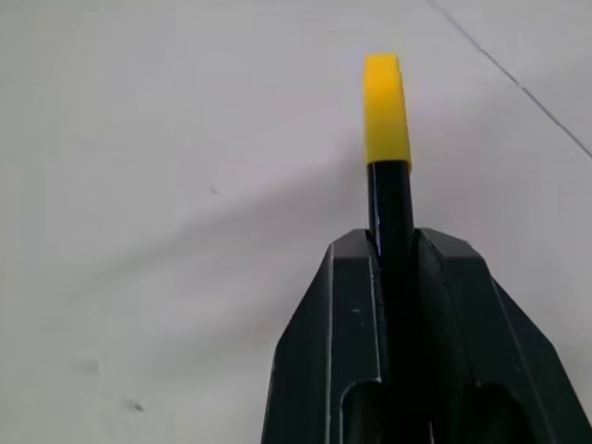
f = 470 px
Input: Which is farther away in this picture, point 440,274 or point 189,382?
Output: point 189,382
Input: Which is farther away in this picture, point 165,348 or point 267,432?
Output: point 165,348
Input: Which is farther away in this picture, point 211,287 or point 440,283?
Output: point 211,287
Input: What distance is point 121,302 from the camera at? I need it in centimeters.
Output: 16.9 centimetres
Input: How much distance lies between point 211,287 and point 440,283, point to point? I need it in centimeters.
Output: 11.7 centimetres
